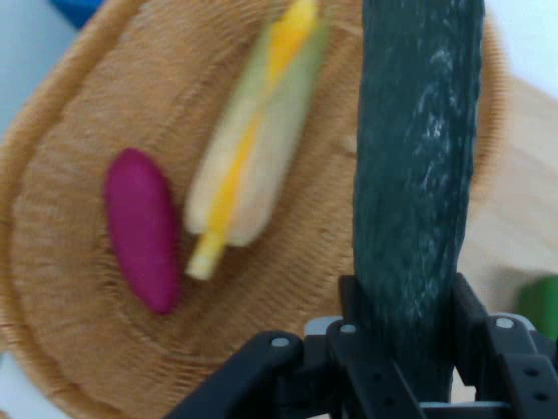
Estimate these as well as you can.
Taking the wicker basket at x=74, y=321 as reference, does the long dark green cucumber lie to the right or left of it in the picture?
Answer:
right
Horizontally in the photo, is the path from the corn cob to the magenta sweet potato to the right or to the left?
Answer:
left
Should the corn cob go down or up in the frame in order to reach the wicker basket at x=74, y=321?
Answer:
down
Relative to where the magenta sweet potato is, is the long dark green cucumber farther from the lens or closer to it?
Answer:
closer
